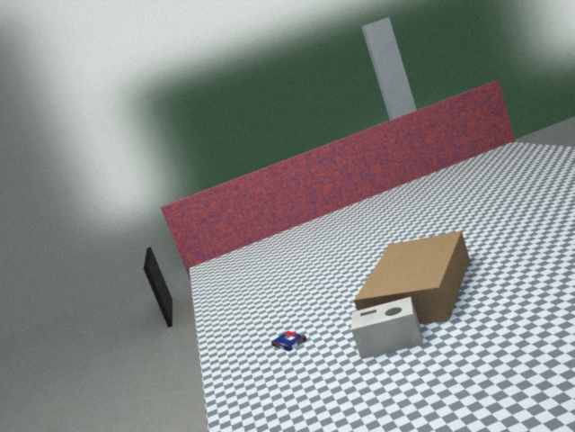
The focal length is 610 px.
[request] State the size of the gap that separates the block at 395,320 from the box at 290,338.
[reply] ~11.3 cm
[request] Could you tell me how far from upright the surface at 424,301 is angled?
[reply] ~0 deg
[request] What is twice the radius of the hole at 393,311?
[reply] ~2.7 cm
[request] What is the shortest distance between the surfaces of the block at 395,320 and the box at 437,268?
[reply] ~0.4 cm
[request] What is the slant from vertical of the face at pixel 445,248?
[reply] ~90 deg
